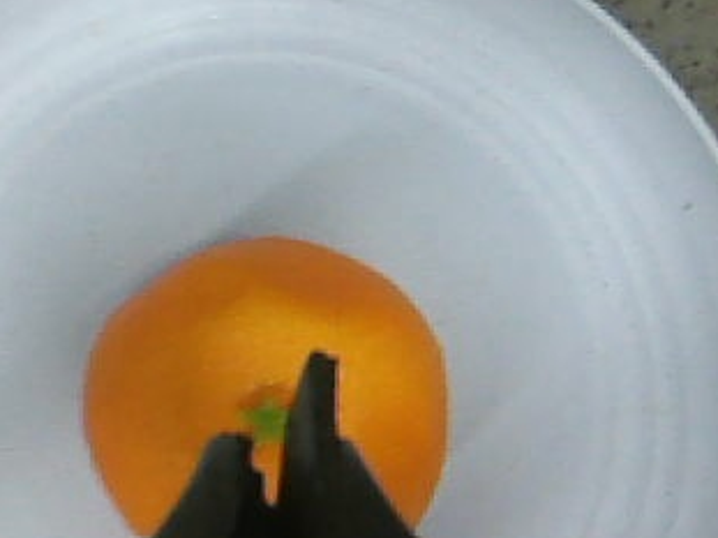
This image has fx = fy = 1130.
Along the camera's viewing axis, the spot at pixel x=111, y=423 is 212mm out.
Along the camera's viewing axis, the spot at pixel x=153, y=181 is 274mm out.
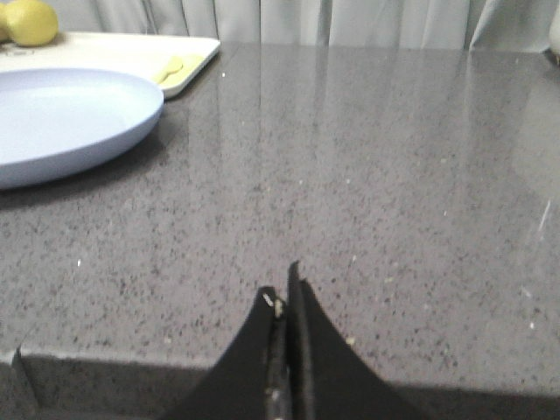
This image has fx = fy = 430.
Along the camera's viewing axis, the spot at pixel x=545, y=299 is 213mm out.
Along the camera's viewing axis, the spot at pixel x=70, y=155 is 275mm out.
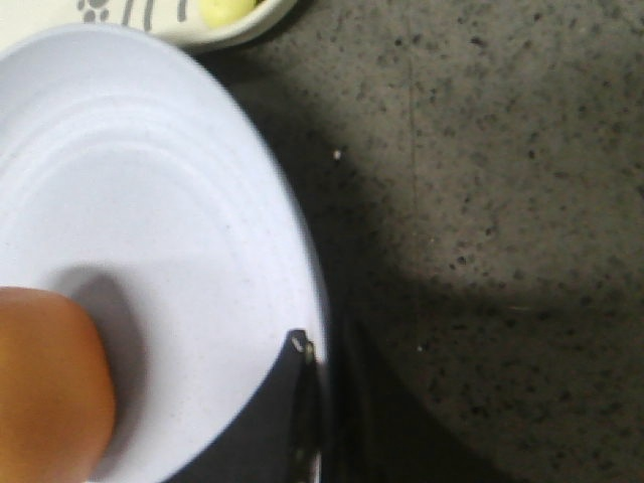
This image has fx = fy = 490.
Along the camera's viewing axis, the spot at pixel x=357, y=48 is 147mm out.
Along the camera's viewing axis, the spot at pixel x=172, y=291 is 160mm out.
